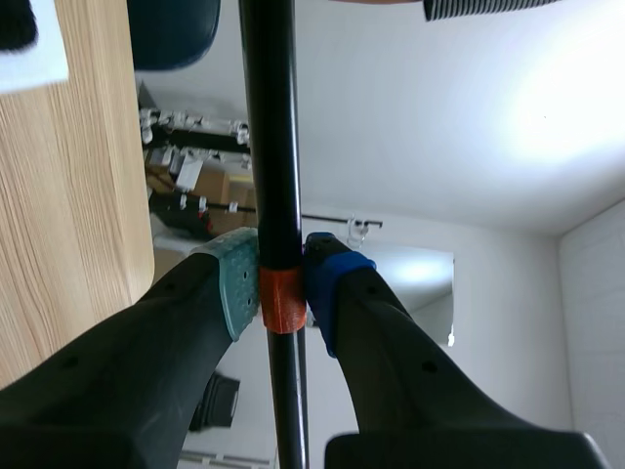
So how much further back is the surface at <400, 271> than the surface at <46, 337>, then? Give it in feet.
6.8
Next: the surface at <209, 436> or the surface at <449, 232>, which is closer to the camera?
surface at <209, 436>
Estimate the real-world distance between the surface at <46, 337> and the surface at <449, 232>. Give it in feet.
8.0
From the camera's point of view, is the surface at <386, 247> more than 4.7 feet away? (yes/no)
yes
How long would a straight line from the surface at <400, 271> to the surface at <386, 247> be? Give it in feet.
0.6
